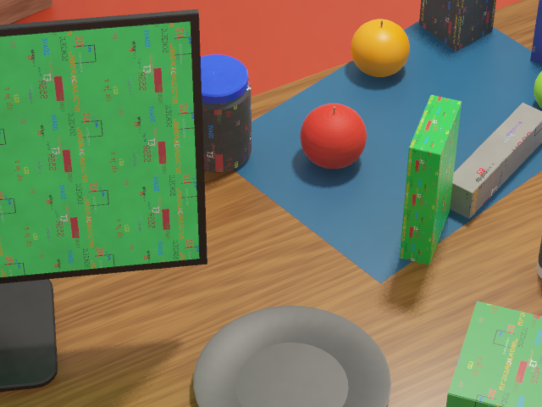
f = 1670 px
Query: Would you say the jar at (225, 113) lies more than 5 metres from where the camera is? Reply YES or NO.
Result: NO
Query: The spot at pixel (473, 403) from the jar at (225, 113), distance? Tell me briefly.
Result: Going straight from the spot at pixel (473, 403) to the jar at (225, 113) covers 0.48 metres.
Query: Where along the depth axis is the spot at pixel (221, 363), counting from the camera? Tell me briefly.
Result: The spot at pixel (221, 363) has a depth from the camera of 1.87 metres.
